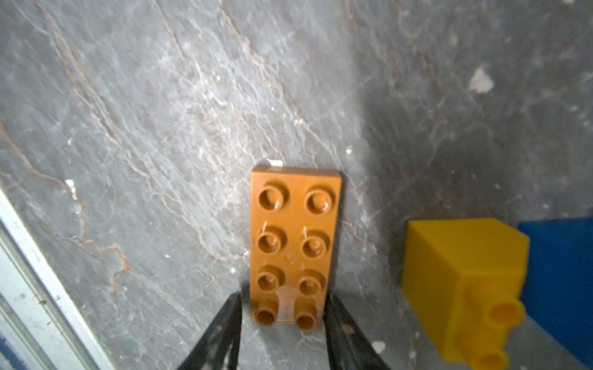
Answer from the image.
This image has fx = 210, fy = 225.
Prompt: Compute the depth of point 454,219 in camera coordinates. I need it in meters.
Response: 0.079 m

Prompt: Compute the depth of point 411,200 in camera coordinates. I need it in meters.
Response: 0.078 m

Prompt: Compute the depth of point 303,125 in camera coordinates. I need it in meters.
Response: 0.075 m

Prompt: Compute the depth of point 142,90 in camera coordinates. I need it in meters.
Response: 0.077 m

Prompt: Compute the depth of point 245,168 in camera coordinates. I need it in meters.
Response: 0.081 m

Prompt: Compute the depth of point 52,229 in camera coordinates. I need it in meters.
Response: 0.099 m

